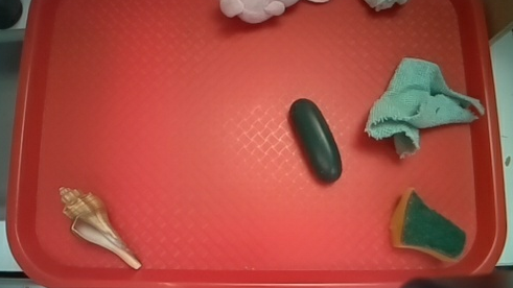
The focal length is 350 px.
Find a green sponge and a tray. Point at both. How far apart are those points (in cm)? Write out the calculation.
Green sponge: pixel (430, 225), depth ≈ 26.9 cm
Tray: pixel (154, 93), depth ≈ 30.5 cm
Gap across the image ≈ 25.7 cm
Depth gap = 30.5 - 26.9 = 3.6 cm
Straight-line distance = sqrt(gap across the image^2 + depth gap^2) = sqrt(25.7^2 + 3.6^2) = 26.0 cm
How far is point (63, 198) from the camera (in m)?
0.283
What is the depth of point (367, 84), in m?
0.303
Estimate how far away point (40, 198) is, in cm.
29.9
